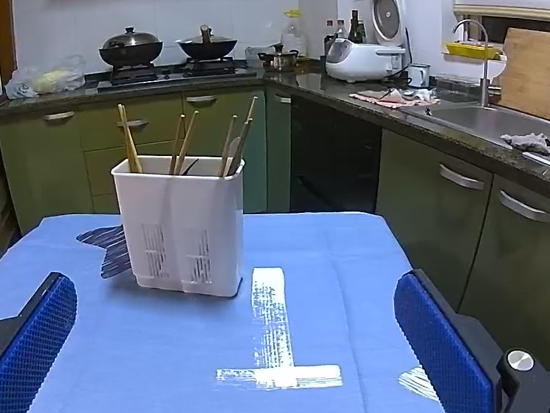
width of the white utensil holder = 141 mm
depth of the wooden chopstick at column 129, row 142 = 472 mm
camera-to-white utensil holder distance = 433 mm
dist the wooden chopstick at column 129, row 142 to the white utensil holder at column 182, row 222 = 123 mm
